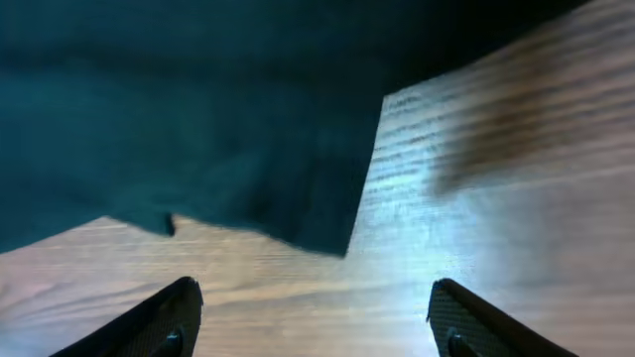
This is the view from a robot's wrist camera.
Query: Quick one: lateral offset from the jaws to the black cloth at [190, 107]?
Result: 45 mm to the left
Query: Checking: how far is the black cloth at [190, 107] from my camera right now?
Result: 117 mm
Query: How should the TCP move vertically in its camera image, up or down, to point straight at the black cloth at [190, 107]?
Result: up
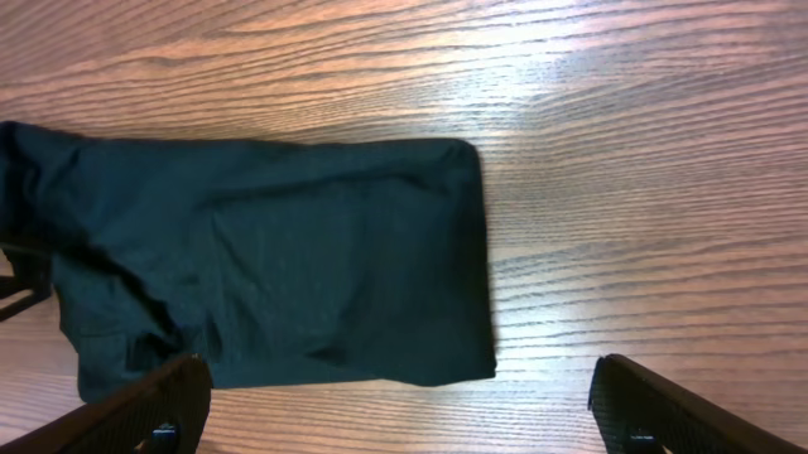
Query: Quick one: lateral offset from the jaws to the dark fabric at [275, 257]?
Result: 95 mm to the left
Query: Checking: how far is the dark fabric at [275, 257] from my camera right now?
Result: 308 mm
